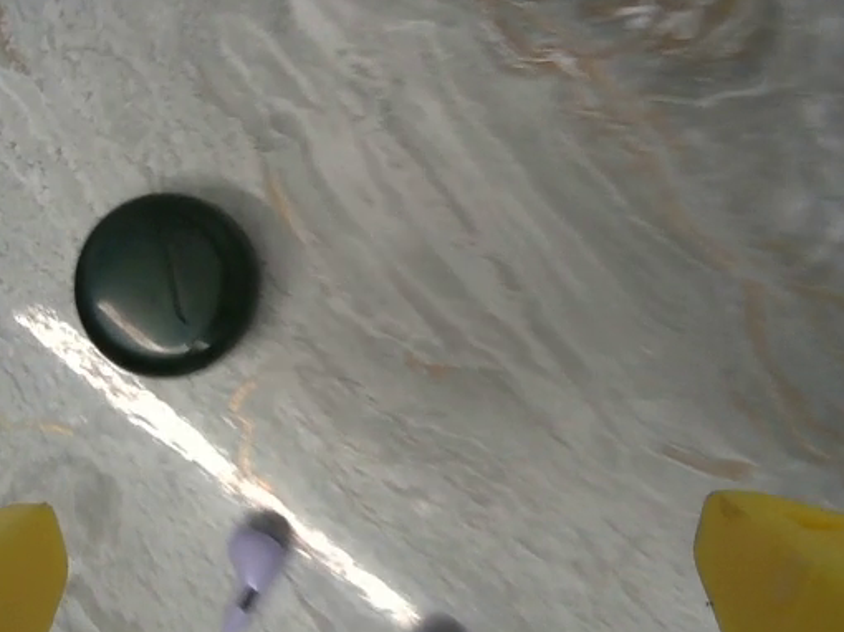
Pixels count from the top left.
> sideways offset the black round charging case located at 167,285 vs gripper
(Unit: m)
The side offset from the fingertips to the black round charging case located at 167,285 works out to 0.053 m left.
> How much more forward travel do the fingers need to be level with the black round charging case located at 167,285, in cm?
The black round charging case located at 167,285 lies ahead of the gripper tips, along the gripper axis, by 8.1 cm.
